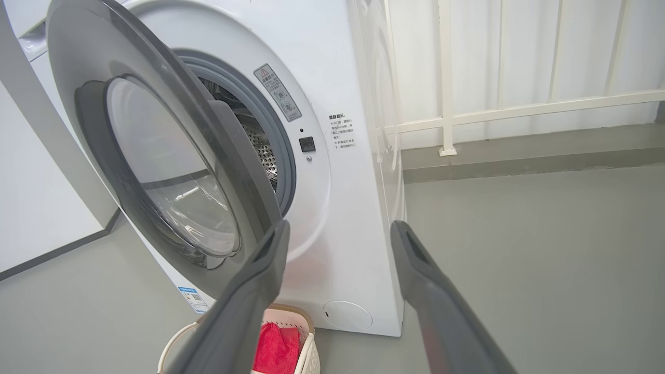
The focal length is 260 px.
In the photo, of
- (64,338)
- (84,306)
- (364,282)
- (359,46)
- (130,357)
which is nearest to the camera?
(359,46)

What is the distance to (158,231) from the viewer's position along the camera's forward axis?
490mm

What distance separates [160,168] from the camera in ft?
1.476

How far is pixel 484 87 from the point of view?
0.949 metres

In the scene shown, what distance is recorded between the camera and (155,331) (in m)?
0.678

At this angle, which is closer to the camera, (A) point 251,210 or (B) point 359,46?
(A) point 251,210

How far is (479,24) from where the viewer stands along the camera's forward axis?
853 millimetres

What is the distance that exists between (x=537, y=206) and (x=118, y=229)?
1.951m

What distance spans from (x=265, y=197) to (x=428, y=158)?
960mm

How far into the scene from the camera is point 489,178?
1010mm

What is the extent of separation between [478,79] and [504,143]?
310 mm

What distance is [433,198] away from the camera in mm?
940

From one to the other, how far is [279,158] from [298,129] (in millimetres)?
57

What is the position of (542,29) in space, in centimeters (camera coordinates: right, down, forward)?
(70.6, -52.6, 82.1)

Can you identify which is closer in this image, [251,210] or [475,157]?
[251,210]

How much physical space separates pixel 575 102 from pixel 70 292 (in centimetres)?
205.5

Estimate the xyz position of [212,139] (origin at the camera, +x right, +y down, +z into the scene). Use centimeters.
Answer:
(-9.7, -3.7, 20.3)

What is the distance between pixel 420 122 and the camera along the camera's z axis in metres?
1.009

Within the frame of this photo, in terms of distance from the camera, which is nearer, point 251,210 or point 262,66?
point 251,210

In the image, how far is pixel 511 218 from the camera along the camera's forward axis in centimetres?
75.2

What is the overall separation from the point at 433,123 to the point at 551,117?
1.592 ft

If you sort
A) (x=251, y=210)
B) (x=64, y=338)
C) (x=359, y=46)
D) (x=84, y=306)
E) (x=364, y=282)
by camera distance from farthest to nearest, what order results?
1. (x=84, y=306)
2. (x=64, y=338)
3. (x=364, y=282)
4. (x=359, y=46)
5. (x=251, y=210)

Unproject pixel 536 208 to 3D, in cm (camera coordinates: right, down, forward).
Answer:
(63.2, 6.9, 77.1)
